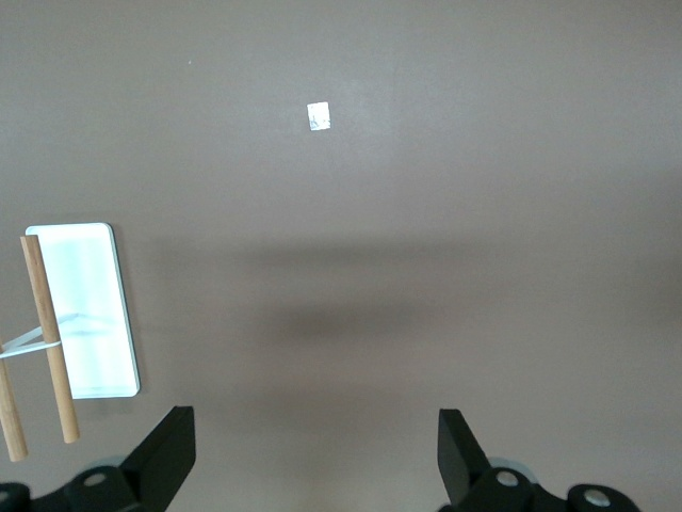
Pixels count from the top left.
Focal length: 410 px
Operator: What's the camera's distance to the small white tray at (85, 309)? Measure in cm.
Robot: 54.5
Operator: What's the camera's distance to the surface at (88, 60)? Measure in cm.
Robot: 48.4
Operator: What's the camera's distance to the surface at (522, 72)? Measure in cm.
Robot: 48.4
Operator: What's the camera's distance to the surface at (465, 383)? Measure in cm.
Robot: 57.2
Operator: What's the camera's distance to the surface at (512, 46)? Measure in cm.
Robot: 47.8
Operator: What's the camera's distance to the surface at (77, 226)? Measure in cm.
Robot: 52.1
Operator: Is the surface at (242, 35) in excess of 26 cm from the lens? (yes/no)
Robot: Yes
Operator: How far is the surface at (149, 280) from me, looking through this camera? Measure in cm.
Robot: 54.2
